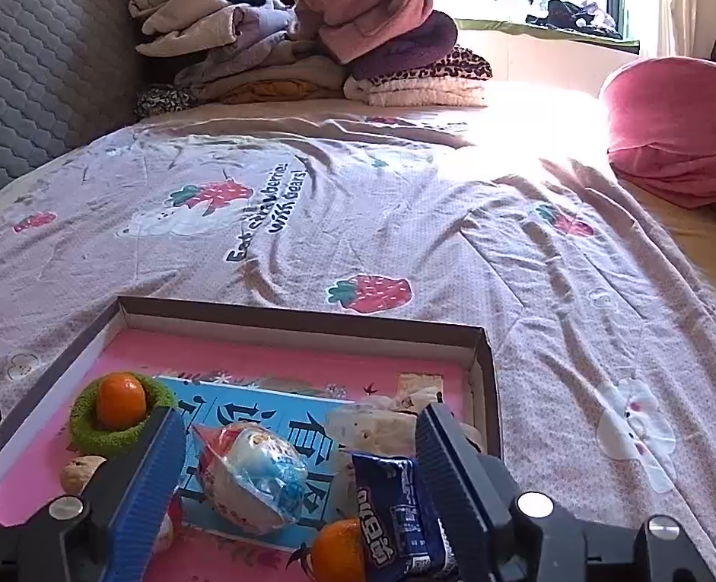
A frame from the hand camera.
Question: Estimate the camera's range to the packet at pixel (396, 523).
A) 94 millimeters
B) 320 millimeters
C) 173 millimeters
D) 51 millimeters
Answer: C)

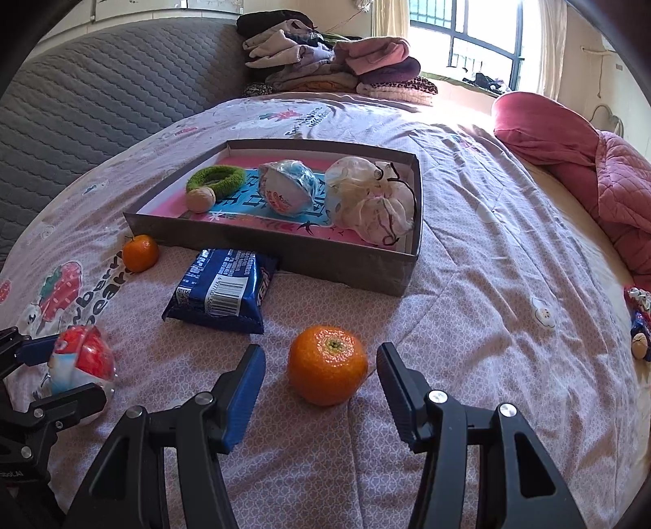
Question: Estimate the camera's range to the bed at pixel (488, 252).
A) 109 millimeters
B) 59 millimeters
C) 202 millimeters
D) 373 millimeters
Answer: C)

